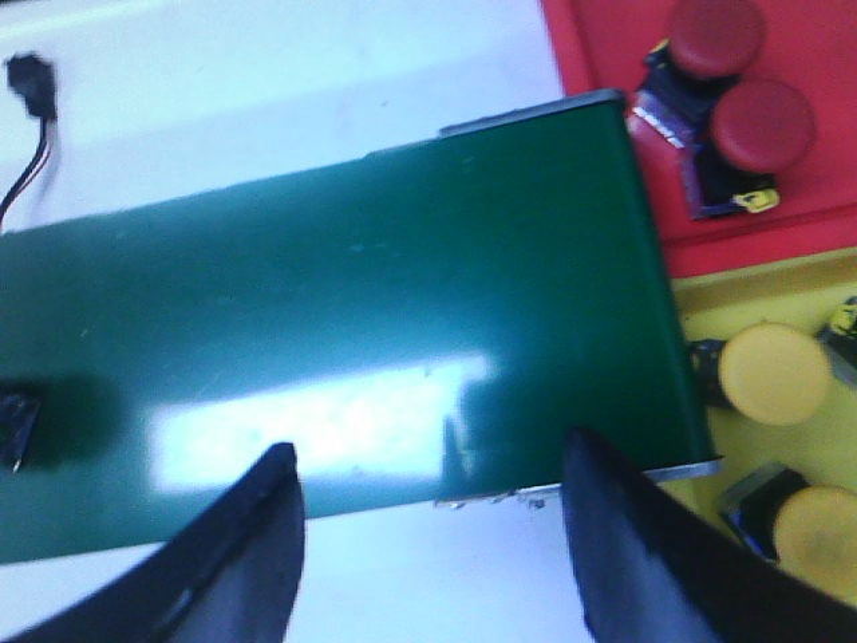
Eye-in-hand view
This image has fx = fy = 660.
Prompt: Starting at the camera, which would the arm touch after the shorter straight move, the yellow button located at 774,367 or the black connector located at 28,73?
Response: The yellow button.

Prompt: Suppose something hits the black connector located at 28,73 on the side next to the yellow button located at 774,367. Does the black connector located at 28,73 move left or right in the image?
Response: Left.

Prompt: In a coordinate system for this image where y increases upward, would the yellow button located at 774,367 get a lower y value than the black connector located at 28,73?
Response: Yes.

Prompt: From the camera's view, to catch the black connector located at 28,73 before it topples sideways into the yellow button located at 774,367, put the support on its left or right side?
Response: Right.

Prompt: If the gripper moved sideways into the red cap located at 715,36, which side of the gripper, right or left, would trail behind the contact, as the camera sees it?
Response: Left.

